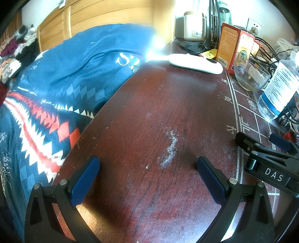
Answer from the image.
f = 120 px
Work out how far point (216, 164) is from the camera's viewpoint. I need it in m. Approx. 0.114 m
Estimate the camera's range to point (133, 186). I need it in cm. Approx. 10.2 cm
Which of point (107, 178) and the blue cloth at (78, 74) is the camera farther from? The blue cloth at (78, 74)
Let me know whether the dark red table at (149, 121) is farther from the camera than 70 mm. Yes
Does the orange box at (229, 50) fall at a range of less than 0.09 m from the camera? No
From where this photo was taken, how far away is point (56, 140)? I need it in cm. Approx. 17.6 cm
